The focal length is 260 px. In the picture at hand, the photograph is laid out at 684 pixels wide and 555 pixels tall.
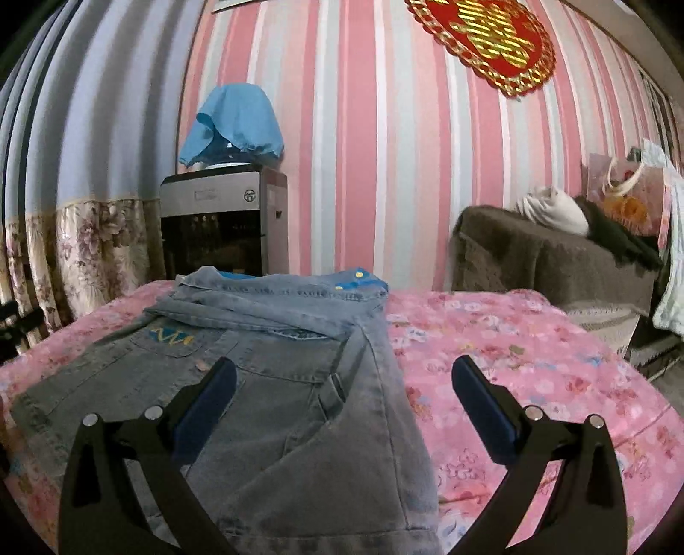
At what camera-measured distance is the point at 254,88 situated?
2.172 feet

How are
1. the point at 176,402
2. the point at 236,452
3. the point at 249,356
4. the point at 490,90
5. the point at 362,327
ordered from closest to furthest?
1. the point at 176,402
2. the point at 236,452
3. the point at 249,356
4. the point at 362,327
5. the point at 490,90

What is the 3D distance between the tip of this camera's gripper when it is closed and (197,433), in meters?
0.08

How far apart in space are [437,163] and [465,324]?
0.73 metres

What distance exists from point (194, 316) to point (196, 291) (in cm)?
7.0

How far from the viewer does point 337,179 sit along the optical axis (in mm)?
931

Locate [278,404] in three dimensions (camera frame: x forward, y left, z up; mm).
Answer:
(227, 61, -119)

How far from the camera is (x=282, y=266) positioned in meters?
0.94

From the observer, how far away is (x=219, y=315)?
36.5cm

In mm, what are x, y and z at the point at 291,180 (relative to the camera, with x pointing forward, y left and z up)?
(939, 193, 381)

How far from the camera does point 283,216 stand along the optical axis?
91.7 cm

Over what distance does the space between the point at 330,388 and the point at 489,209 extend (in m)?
0.90

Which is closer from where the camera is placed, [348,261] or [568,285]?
[568,285]

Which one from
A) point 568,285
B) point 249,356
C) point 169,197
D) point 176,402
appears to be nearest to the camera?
point 176,402

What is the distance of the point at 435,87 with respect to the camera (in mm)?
789

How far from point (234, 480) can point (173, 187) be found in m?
0.78

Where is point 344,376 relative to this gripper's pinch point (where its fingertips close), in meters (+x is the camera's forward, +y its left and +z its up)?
(0.111, -0.001, -0.055)

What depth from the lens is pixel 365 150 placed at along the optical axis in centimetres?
89.2

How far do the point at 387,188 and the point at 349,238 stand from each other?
238 mm

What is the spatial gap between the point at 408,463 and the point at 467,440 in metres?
0.10

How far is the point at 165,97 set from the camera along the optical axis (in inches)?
28.25

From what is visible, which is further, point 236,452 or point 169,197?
point 169,197

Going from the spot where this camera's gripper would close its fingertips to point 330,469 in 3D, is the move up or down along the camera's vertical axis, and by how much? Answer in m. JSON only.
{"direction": "down", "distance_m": 0.065}

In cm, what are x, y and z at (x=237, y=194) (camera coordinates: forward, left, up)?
(64.3, 28.1, 23.2)

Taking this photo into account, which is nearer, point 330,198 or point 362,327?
point 362,327

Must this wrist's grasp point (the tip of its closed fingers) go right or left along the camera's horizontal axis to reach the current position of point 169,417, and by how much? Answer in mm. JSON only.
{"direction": "left", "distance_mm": 54}

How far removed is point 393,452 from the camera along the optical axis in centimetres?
12.4
